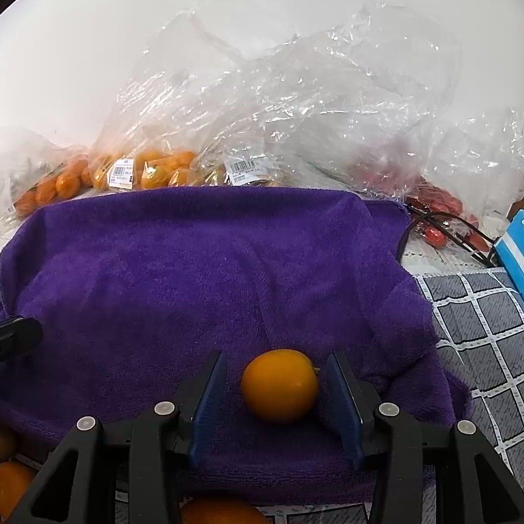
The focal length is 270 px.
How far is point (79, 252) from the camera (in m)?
0.199
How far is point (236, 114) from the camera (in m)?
0.245
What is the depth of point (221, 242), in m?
0.209
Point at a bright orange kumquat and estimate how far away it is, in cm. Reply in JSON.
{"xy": [279, 385], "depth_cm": 10.5}
